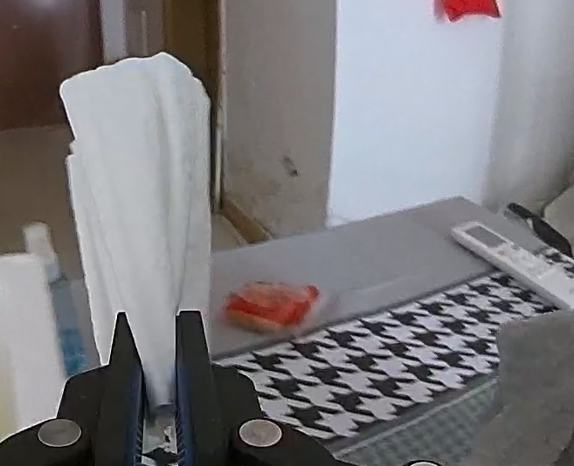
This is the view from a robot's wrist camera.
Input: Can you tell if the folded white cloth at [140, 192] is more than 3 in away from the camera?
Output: yes
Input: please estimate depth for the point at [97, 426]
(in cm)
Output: Depth: 8.1 cm.
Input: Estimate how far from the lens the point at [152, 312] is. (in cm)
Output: Around 11.1 cm.
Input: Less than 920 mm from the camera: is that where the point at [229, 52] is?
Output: no
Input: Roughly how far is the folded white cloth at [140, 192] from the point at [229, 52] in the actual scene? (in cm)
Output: I get 200.8 cm.
